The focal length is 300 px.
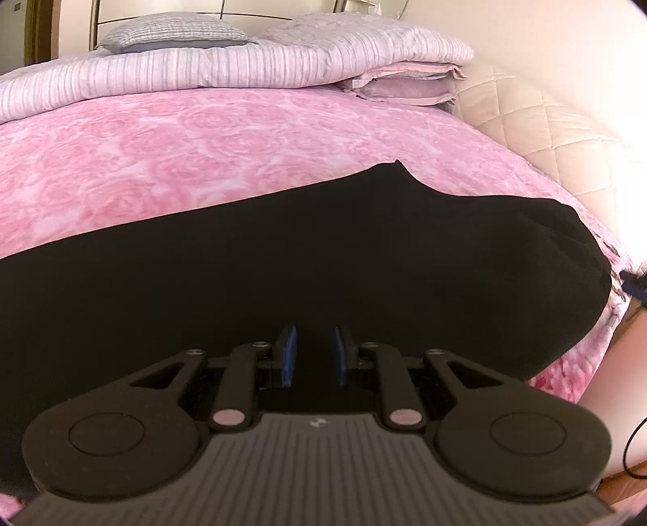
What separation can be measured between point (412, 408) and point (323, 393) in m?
0.094

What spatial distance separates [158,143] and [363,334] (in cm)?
38.7

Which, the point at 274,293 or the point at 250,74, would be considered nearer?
the point at 274,293

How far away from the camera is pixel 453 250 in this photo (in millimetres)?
240

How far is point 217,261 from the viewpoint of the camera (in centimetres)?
21.1

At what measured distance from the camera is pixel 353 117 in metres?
0.615

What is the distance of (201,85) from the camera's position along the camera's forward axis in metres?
0.602

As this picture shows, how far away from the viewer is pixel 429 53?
0.702 metres

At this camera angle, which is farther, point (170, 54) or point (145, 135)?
point (170, 54)

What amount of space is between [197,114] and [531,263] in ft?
1.829

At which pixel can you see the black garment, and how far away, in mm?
[307,259], 221 mm

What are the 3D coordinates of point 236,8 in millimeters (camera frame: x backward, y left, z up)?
(-1374, 517, 1595)

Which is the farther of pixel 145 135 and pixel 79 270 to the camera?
pixel 145 135

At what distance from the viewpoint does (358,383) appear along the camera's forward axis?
0.100 meters

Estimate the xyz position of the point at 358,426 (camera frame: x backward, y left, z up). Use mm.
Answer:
(-59, -9, -36)

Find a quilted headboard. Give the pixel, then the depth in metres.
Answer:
[538, 121], 0.620 metres

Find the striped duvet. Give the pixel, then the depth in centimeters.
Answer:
(170, 73), 54.1 centimeters

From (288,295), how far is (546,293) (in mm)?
222

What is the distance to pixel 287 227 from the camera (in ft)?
0.810

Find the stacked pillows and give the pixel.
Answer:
(400, 81)

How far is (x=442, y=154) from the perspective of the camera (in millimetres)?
557

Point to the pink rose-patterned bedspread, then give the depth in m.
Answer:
(194, 150), 0.370 m
